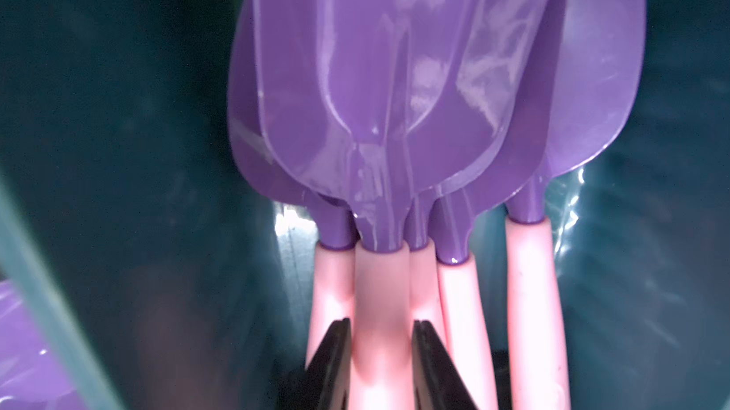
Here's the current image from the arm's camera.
> If this picture were projected onto a translucent screen, which side would the pink handle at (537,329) be on for someone watching from behind it: right or left?
left
> In a frame centered on the purple shovel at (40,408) with image x pointing right, is the x coordinate of the pink handle negative or positive?
positive
> If the gripper moved left, as seen from its wrist camera, would that carry it toward the purple shovel?
yes
